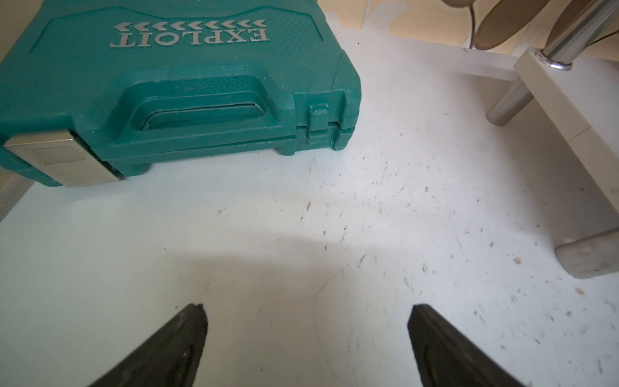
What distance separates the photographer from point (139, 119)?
0.153 m

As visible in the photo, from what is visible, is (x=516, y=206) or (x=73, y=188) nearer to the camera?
(x=73, y=188)

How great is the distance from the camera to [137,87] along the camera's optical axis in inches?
5.84

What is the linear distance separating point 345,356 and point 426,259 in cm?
8.6

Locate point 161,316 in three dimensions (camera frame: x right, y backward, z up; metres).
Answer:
(-0.087, -0.127, -0.068)

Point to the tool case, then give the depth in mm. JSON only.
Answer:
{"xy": [174, 84], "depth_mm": 154}

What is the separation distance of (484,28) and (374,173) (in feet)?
1.161

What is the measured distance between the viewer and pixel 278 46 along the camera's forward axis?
0.573ft

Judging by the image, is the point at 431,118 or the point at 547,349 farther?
the point at 431,118

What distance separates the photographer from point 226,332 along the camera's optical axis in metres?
0.126

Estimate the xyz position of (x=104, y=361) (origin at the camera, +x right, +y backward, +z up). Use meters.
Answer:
(-0.108, -0.114, -0.083)

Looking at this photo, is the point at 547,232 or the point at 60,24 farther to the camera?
the point at 547,232

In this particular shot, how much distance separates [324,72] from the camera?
16.3cm

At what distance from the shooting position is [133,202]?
6.27 inches

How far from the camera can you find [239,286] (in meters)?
0.138

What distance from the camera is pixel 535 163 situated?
224 millimetres

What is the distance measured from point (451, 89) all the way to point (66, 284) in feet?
1.316

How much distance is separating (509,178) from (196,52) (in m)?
0.297
